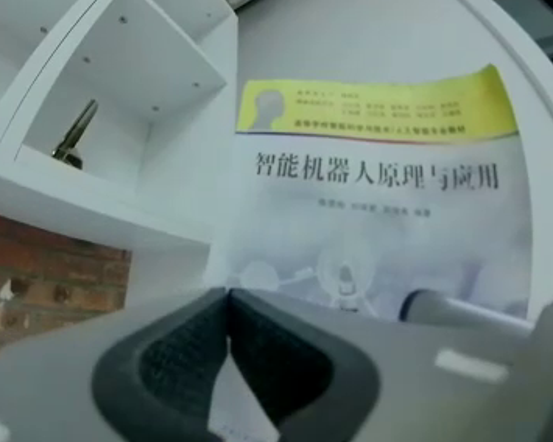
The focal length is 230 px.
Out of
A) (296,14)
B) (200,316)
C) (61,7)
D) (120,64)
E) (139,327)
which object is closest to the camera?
(139,327)

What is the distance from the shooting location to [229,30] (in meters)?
0.48

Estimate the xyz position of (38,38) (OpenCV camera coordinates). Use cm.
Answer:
(-41.5, -31.4, 19.8)

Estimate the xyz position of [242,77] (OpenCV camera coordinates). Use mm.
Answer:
(-133, -640, 914)

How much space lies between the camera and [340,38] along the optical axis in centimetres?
73.8

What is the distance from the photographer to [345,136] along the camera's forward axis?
0.487 ft

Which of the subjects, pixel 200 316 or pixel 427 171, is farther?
pixel 427 171

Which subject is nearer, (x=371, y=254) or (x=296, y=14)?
(x=371, y=254)

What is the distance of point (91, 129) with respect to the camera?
34.9 centimetres

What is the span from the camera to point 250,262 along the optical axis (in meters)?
0.15

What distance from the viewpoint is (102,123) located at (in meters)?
0.37

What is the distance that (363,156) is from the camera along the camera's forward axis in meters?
0.14

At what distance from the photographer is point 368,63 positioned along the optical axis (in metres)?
0.67

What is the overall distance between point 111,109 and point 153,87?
115 millimetres

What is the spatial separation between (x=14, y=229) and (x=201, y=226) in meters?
0.35

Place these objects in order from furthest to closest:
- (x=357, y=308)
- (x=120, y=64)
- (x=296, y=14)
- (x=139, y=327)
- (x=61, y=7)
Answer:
(x=296, y=14)
(x=120, y=64)
(x=61, y=7)
(x=357, y=308)
(x=139, y=327)

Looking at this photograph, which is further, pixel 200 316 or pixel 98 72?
pixel 98 72

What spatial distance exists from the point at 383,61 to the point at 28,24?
932 millimetres

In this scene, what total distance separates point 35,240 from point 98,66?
359 millimetres

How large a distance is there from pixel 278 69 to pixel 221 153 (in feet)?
2.25

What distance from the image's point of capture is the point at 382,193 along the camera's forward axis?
5.52 inches

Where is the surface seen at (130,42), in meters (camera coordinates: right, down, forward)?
(-0.239, -0.299, 0.271)

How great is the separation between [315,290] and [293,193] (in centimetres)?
5.9
